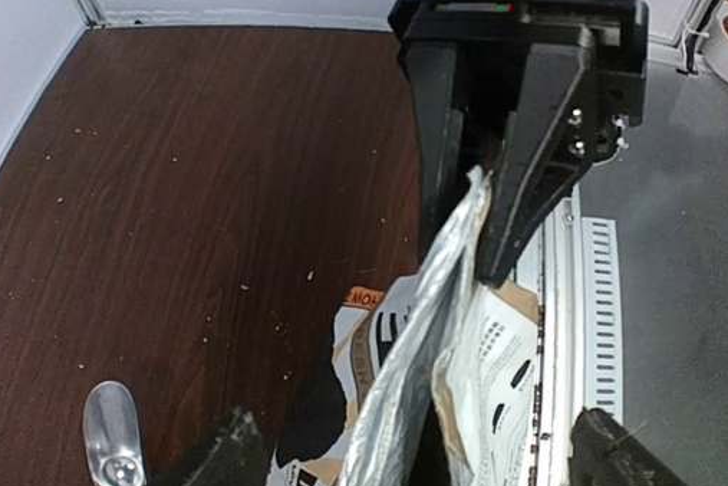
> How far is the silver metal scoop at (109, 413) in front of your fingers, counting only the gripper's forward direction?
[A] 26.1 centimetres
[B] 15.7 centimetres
B
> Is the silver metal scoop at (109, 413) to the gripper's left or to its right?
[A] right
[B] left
B
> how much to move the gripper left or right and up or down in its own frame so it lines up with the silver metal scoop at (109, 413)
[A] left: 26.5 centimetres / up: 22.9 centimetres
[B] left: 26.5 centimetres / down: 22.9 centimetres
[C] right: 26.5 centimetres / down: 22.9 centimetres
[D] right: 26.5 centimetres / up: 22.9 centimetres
B
